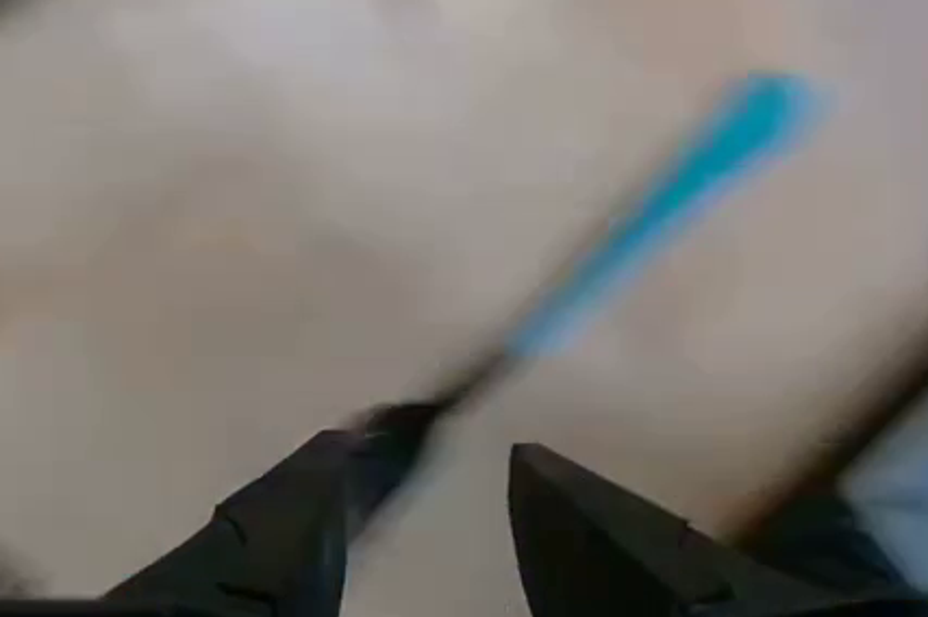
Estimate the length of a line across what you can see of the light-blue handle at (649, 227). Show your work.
Real size ≈ 11.4 cm
Endpoints: (521, 356), (798, 79)
Apparent size = √((798 - 521)² + (356 - 79)²) = 392 px
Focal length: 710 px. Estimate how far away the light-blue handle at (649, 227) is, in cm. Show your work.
Distance from the camera = focal length × real size / apparent size = 710 × 11.4 / 392 = 20.6 cm
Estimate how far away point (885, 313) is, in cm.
22.8
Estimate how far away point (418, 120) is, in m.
0.186
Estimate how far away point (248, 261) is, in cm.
18.5
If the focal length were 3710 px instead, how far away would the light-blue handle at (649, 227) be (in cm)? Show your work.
Distance from the camera = focal length × real size / apparent size = 3710 × 11.4 / 392 = 107.9 cm
